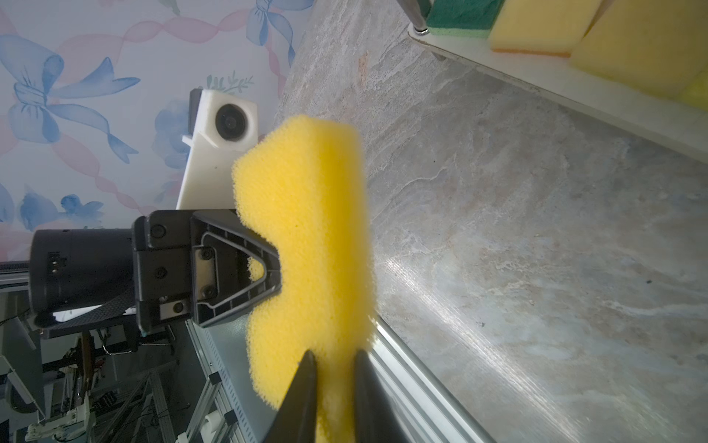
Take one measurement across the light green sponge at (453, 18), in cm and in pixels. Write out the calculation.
Actual size ≈ 7.0 cm
Opposite edges: (427, 18), (495, 18)
Size in pixels = 495 − 427 = 68 px
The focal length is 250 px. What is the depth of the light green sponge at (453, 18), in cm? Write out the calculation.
Distance from the camera = focal length × actual size / size in pixels = 250 × 7.0 / 68 = 25.7 cm
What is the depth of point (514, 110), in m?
0.291
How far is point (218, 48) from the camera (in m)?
0.492
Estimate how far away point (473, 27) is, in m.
0.245
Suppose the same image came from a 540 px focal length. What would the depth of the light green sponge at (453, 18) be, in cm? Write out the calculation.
Distance from the camera = focal length × actual size / size in pixels = 540 × 7.0 / 68 = 55.6 cm
